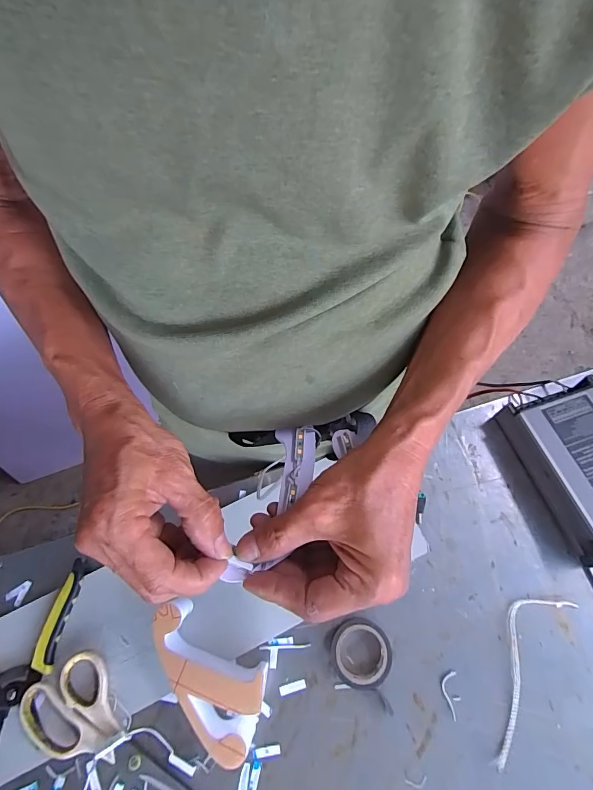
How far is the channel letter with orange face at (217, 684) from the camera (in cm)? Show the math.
Edges: (159, 606), (243, 764)
Physical span ≈ 16.6 cm
Span in pixels = √((243 − 159)² + (764 − 606)²) = 179 px
Focal length ≈ 400 px
Distance = focal length × physical span / span in pixels = 400 × 16.6 / 179 = 37.1 cm
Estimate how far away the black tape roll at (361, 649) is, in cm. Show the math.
Edges: (361, 617), (361, 689)
Physical span ≈ 6.9 cm
Span in pixels = 689 − 617 = 72 px
Distance = focal length × physical span / span in pixels = 400 × 6.9 / 72 = 38.3 cm
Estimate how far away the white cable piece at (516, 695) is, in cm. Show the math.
Edges: (573, 602), (496, 768)
Physical span ≈ 17.6 cm
Span in pixels = √((573 − 496)² + (768 − 602)²) = 183 px
Distance = focal length × physical span / span in pixels = 400 × 17.6 / 183 = 38.5 cm
